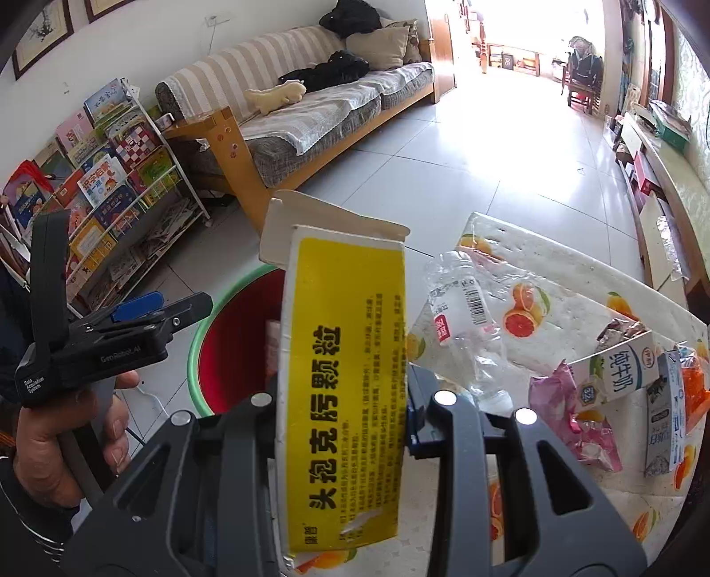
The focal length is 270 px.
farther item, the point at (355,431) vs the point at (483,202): point at (483,202)
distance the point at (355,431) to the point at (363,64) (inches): 74
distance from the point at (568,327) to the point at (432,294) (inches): 7
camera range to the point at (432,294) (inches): 10
